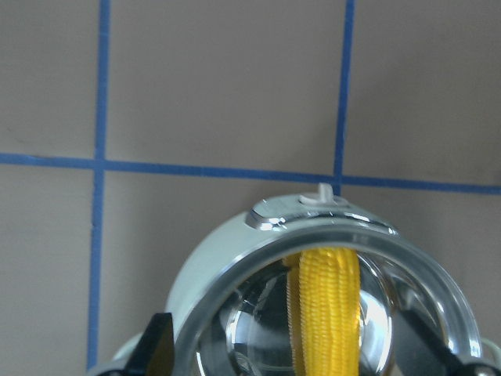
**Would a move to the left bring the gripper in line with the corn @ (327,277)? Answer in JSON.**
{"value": false}

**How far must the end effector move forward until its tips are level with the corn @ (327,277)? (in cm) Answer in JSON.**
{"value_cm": 13.0}

